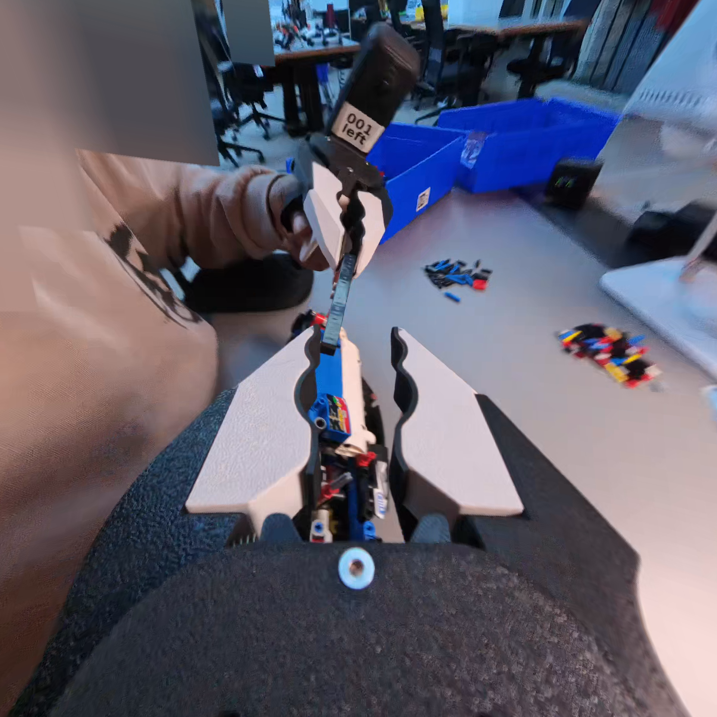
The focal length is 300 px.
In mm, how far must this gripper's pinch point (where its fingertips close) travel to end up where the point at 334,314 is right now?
23

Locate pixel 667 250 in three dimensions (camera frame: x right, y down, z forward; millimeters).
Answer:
(474, -165, 462)

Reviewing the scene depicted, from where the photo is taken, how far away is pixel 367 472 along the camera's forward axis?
0.192 metres

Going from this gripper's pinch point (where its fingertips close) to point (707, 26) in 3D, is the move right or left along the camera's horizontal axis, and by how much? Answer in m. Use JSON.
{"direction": "right", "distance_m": 0.351}

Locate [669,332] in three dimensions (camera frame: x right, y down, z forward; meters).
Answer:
(0.361, -0.030, 0.349)

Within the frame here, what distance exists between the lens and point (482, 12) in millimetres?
3143

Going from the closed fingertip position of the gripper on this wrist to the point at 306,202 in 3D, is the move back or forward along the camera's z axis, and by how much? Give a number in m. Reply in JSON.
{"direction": "forward", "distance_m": 0.065}

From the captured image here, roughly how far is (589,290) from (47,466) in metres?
0.569

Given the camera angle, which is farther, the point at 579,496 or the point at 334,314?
the point at 334,314

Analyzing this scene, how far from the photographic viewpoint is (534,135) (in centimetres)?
55.4

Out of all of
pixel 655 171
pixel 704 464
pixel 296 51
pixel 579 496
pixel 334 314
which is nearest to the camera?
pixel 579 496

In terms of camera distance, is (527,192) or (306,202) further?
(527,192)

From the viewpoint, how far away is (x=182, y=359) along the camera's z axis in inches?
11.43

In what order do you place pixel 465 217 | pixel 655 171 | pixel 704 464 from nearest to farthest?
pixel 704 464 < pixel 465 217 < pixel 655 171

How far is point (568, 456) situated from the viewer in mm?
269

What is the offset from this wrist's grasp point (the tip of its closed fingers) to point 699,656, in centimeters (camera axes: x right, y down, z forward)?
(21.2, 20.0, 3.5)

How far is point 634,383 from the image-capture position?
12.22 inches

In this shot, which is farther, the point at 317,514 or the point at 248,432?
the point at 317,514

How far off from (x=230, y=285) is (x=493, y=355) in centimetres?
36.7

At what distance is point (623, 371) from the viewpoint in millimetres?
320

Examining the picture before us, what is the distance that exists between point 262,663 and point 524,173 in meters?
0.791

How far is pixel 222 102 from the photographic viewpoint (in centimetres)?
244.8

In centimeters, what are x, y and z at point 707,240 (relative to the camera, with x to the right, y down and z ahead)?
(42.4, -14.3, 36.5)

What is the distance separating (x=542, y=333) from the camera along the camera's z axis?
0.365 m

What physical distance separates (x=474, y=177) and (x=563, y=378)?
0.469 meters

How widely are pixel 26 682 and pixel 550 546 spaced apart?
0.279 metres

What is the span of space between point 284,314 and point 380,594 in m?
0.394
